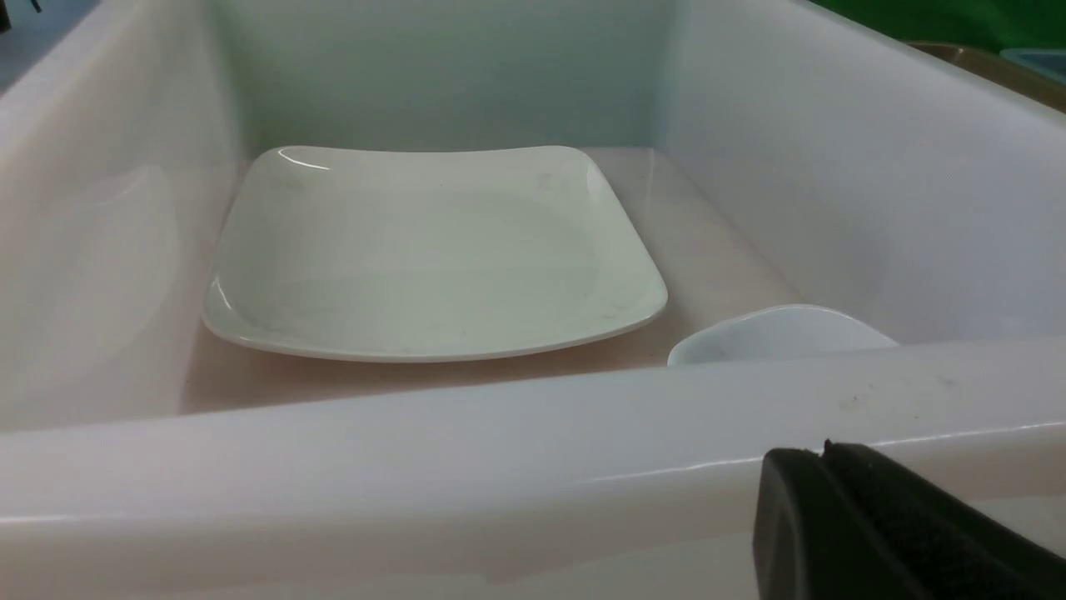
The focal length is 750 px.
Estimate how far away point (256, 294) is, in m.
0.410
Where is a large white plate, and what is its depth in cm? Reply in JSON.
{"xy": [430, 257], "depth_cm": 45.9}
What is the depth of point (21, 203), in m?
0.238
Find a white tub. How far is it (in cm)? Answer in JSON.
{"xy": [535, 486], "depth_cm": 13.0}
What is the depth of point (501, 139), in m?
0.601
